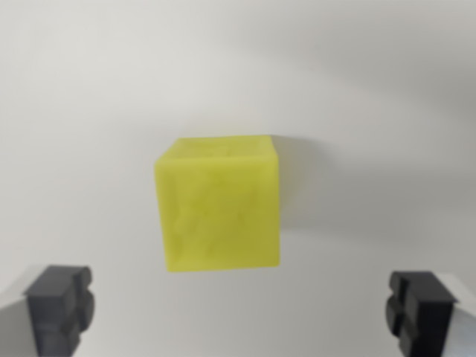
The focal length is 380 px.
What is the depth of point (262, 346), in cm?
24.8
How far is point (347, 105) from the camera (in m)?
0.207
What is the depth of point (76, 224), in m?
0.231
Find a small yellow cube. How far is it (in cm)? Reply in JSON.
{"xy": [217, 184], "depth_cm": 16.3}
